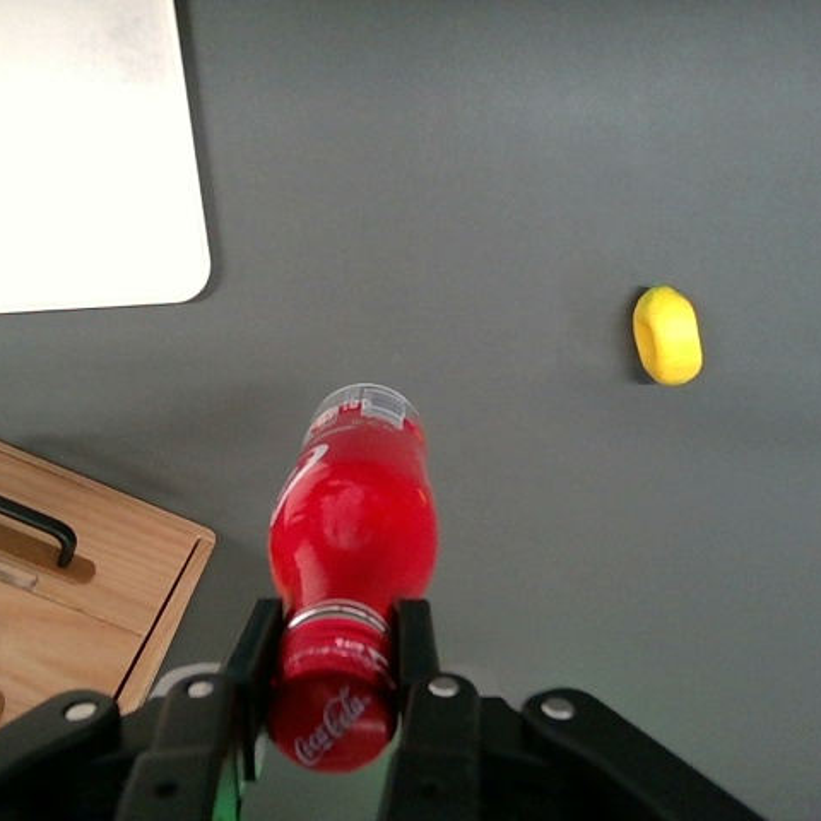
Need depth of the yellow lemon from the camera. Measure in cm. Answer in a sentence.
I'd say 52.2 centimetres.
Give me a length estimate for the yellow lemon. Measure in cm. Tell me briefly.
Maybe 8.1 centimetres.
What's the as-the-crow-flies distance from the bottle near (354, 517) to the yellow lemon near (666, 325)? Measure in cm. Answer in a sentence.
I'd say 43.5 centimetres.
